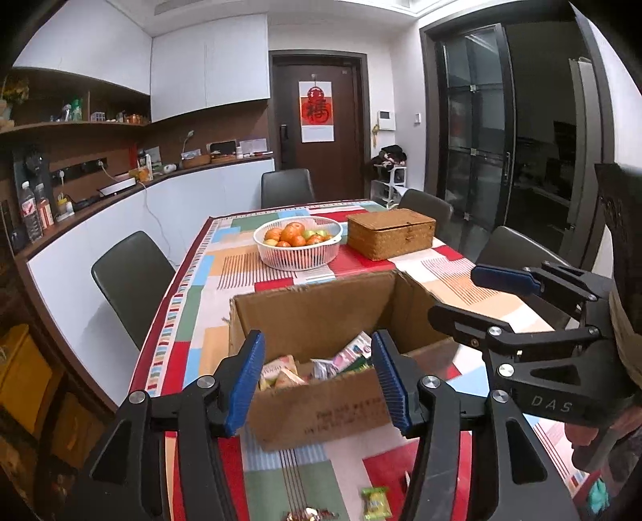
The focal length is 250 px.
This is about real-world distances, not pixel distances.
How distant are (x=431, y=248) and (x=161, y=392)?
804mm

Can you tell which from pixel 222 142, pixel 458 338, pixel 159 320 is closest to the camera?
pixel 458 338

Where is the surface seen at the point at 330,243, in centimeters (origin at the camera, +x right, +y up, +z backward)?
(3.1, 7.2, -61.6)

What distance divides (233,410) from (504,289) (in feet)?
0.617

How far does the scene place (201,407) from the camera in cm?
6.7

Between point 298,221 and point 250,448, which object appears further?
point 298,221

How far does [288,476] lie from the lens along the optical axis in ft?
0.720

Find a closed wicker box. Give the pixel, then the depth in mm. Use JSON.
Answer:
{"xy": [391, 237], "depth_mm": 656}

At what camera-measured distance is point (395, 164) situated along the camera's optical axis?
2.093 meters

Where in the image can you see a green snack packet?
(376, 503)

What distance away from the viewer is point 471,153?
139.9cm

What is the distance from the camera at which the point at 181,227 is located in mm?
1871

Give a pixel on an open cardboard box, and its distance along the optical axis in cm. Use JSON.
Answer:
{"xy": [321, 417], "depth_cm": 21.6}

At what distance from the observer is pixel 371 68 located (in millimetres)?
1804

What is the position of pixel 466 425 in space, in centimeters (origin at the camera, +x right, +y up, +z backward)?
(5.3, -5.5, -6.4)

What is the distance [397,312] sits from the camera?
1.161 ft

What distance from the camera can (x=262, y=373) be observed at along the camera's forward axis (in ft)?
1.052

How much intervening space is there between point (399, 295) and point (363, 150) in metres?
2.354

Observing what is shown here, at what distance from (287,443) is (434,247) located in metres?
0.718

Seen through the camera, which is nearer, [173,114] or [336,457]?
[336,457]

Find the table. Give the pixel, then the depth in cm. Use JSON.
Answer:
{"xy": [189, 321], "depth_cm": 47.3}
